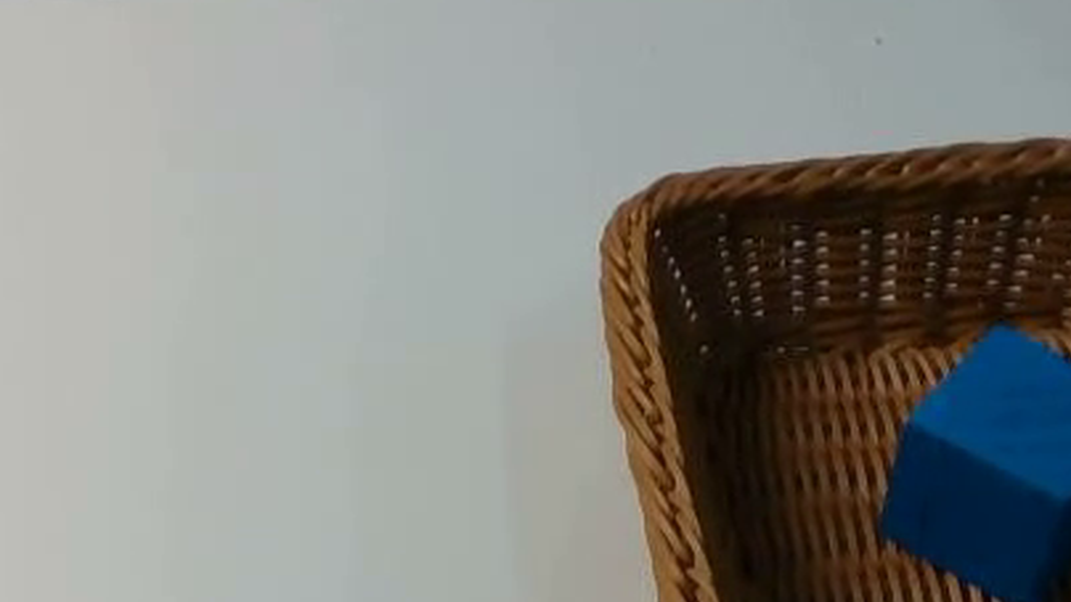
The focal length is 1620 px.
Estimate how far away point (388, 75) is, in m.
0.701
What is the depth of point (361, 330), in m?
0.594
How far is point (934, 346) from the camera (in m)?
0.549
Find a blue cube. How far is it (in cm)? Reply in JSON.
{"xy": [1021, 444], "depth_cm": 44.4}
